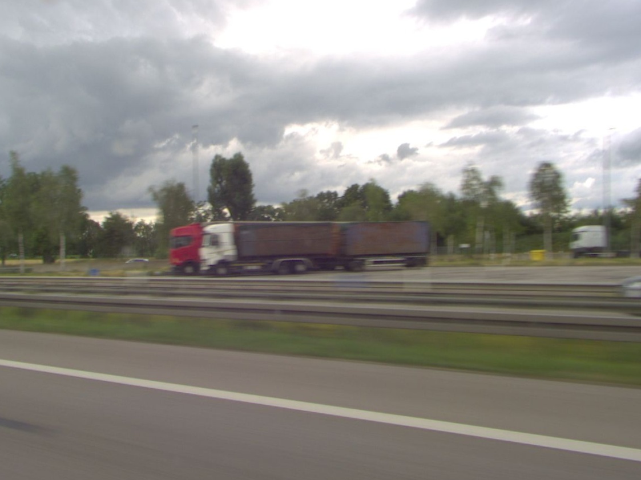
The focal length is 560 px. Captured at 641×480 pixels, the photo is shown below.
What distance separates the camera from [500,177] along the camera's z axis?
53.9 metres

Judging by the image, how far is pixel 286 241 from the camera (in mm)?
41880

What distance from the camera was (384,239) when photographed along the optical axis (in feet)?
145

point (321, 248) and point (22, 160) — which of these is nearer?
point (321, 248)

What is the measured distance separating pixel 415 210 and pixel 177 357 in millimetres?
50440

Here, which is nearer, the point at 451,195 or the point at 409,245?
the point at 409,245

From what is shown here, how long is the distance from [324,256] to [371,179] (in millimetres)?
24971

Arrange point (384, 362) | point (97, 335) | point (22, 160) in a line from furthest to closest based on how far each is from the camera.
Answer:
point (22, 160), point (97, 335), point (384, 362)

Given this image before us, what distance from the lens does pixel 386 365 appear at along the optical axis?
8330 mm

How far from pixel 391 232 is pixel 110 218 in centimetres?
4643

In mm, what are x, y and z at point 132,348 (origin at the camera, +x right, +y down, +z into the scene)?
(-3305, 1839, 9522)

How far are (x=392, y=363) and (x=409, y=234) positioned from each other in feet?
121

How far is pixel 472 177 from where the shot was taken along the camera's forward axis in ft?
184

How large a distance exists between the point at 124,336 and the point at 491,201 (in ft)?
180

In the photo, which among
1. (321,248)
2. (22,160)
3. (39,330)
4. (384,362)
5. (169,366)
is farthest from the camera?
(22,160)

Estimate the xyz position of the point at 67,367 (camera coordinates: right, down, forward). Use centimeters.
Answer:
(-364, 177, 768)

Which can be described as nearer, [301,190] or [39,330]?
[39,330]

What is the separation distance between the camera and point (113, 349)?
9.41 m

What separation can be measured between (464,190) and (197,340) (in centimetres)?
4715

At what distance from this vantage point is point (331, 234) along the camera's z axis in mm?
43013

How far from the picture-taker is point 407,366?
8.29 metres

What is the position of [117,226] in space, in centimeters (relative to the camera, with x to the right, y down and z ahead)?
(-2810, -191, 7520)

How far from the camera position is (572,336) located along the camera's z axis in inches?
307
